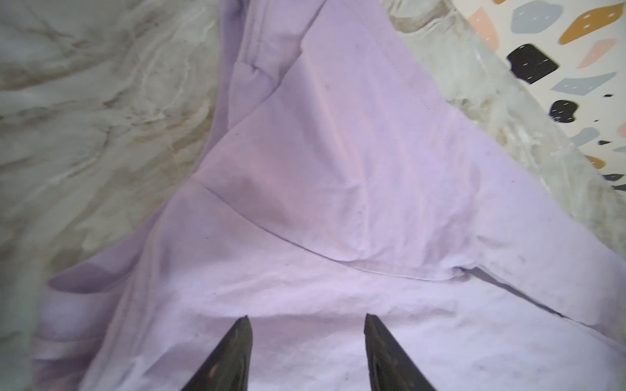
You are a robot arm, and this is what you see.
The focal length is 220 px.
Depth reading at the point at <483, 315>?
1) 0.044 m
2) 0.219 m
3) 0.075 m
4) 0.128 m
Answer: 2)
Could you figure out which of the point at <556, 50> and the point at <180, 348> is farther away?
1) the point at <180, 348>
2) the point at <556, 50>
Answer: 2)
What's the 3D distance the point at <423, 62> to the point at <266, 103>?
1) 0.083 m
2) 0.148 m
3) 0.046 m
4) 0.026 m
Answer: 2)
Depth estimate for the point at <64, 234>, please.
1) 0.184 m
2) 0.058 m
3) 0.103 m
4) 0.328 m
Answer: 3)
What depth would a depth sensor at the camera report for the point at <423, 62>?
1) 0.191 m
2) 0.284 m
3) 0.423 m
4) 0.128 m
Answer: 1)
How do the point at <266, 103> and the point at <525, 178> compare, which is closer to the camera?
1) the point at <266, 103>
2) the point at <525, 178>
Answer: 1)
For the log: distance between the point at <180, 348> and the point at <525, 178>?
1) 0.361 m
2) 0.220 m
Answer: 1)
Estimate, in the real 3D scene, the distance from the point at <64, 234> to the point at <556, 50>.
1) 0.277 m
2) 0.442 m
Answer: 2)
